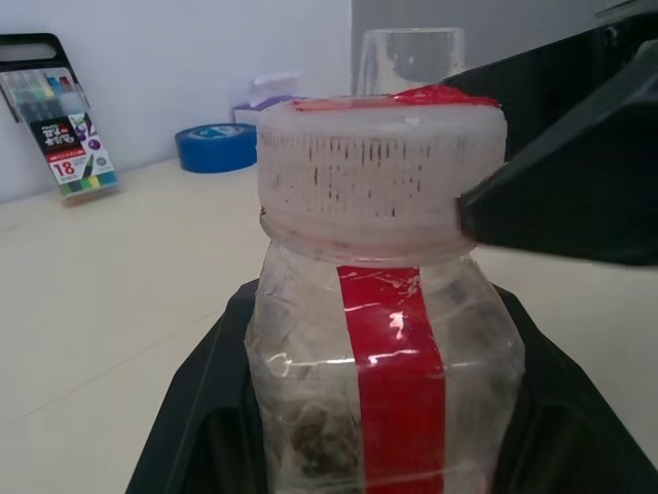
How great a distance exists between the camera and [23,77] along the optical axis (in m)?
0.452

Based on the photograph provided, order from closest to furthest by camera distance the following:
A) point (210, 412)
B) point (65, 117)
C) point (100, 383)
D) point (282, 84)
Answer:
1. point (210, 412)
2. point (100, 383)
3. point (65, 117)
4. point (282, 84)

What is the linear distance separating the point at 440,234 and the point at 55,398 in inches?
9.77

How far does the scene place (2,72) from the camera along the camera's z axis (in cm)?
44.5

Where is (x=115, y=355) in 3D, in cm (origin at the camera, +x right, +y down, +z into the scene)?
(-13.3, 6.7, 24.8)

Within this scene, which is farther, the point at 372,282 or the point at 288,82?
the point at 288,82

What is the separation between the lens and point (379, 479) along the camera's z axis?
0.061m

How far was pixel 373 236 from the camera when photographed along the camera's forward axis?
0.059m

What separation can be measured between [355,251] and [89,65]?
60.5cm

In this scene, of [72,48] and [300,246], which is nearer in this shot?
[300,246]

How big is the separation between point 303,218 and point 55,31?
0.596 meters

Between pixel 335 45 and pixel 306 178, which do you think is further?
pixel 335 45

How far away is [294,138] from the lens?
0.191 ft

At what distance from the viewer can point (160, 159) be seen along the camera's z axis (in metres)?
0.621

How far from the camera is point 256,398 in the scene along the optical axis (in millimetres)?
61

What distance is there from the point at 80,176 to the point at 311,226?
503 millimetres

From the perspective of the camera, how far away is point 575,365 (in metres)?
0.067

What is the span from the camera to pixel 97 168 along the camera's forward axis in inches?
18.77

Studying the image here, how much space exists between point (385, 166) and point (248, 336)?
0.115 feet

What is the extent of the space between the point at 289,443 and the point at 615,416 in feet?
0.162

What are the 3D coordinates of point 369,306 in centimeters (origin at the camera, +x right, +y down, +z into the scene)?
(0.6, 0.9, 6.0)

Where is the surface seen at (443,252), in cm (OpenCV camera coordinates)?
(1.7, 0.1, 6.1)

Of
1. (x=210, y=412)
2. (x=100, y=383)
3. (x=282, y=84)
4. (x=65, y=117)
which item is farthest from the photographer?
(x=282, y=84)
